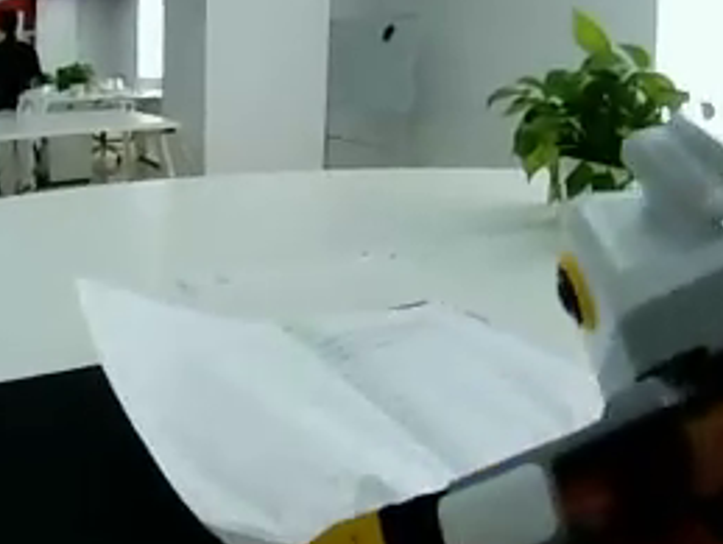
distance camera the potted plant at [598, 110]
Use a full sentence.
Seen from the camera, the potted plant at [598, 110] lies at a depth of 0.93 meters.
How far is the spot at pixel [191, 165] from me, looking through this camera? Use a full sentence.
Relative to the camera, the spot at pixel [191, 165] sits at a depth of 3.00 meters.
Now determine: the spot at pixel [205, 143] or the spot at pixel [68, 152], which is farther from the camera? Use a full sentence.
Between the spot at pixel [205, 143] and the spot at pixel [68, 152], the one lying at greater depth is the spot at pixel [68, 152].
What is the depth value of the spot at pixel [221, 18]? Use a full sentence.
The z-distance from the camera to the spot at pixel [221, 18] is 2.70 meters.
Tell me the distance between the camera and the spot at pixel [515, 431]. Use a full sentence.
The depth of the spot at pixel [515, 431] is 0.37 meters.
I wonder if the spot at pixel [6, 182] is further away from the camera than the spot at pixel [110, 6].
No.
